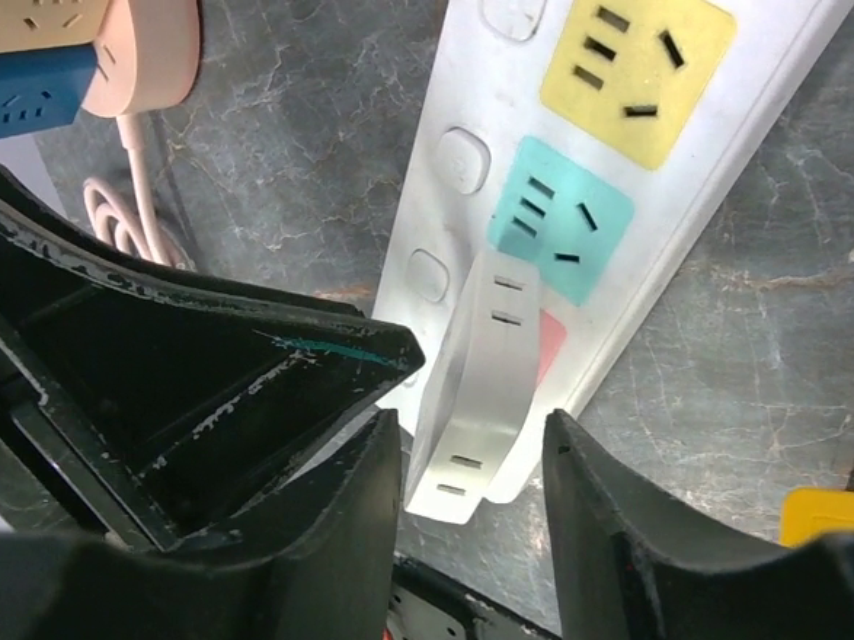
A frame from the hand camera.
Along the gripper's pointing direction, the strip located at [505, 175] lies ahead of the fingertips by 0.06 m.
The straight-line distance between the gripper tips and the plug located at [488, 381] is 0.02 m.
